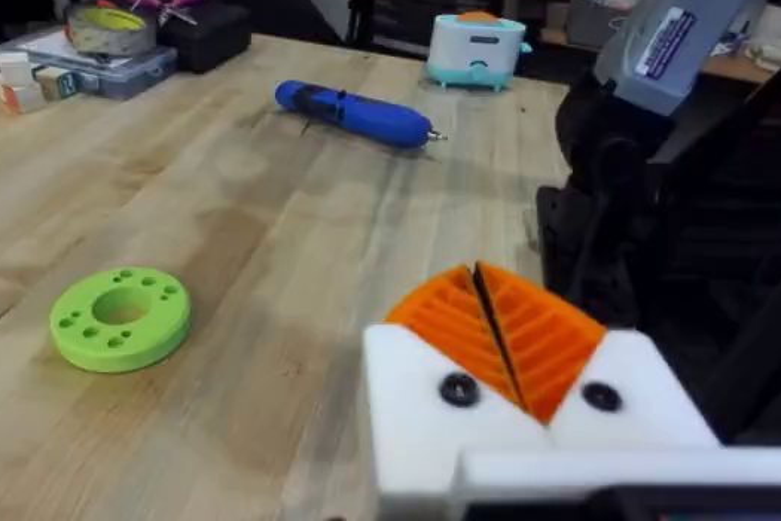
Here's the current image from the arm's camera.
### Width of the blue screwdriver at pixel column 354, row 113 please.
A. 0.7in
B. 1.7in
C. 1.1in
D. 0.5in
B

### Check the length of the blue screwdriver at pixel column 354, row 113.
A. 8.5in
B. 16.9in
A

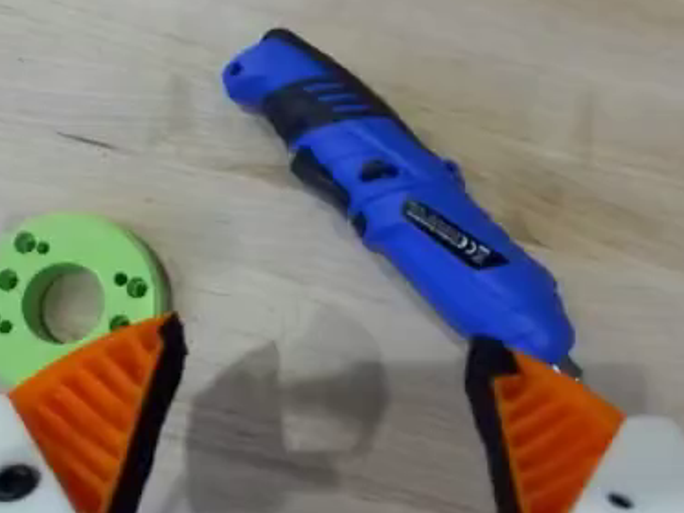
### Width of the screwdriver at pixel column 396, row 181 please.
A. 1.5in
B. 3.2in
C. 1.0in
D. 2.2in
D

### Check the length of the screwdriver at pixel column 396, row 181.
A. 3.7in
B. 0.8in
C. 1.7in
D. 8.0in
D

